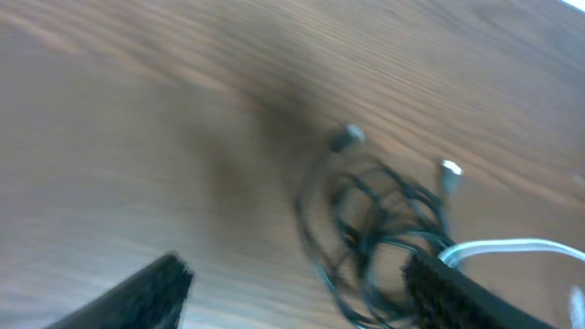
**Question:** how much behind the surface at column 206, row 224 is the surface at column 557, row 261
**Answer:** Depth difference is 0.097 m.

